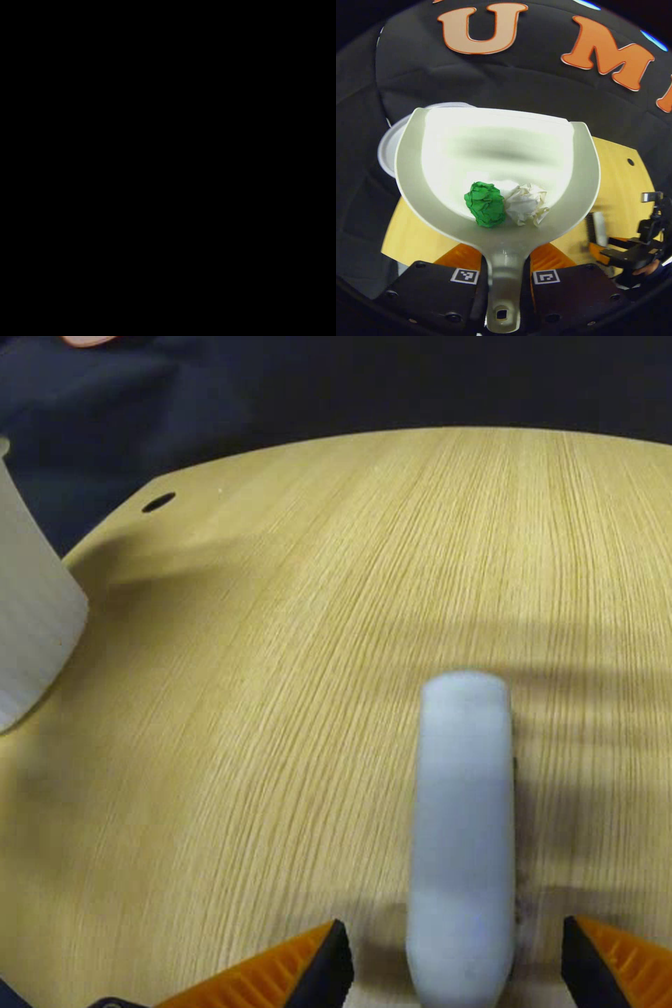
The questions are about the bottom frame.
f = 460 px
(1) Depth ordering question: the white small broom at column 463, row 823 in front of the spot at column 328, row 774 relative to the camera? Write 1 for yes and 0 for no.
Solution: 1
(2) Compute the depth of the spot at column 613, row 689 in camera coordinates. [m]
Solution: 0.169m
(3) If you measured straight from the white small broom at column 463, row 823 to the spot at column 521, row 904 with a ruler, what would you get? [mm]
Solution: 48mm
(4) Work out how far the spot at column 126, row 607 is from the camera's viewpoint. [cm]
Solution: 33.0cm
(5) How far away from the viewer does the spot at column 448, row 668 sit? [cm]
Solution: 20.1cm
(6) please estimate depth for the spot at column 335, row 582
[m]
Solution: 0.265m
